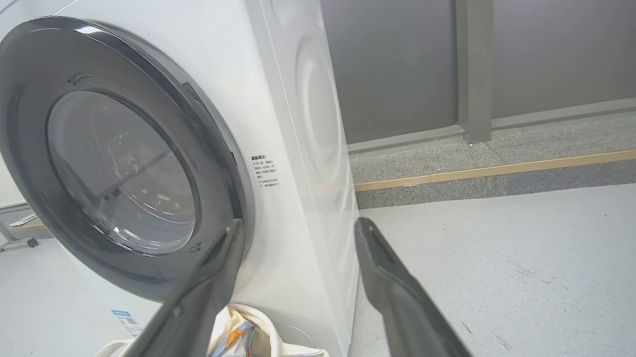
<question>Give me the depth of the point at (539, 93).
A) 493.0 cm B) 234.4 cm C) 111.4 cm D) 1037.2 cm</question>
<answer>C)</answer>
<question>Give me the depth of the point at (558, 96).
A) 110.8 cm B) 159.3 cm</question>
<answer>A)</answer>
<question>Give me the depth of the point at (520, 168).
A) 195.0 cm B) 97.0 cm</question>
<answer>B)</answer>
<question>Give me the depth of the point at (3, 122).
A) 87.5 cm B) 42.0 cm</question>
<answer>B)</answer>
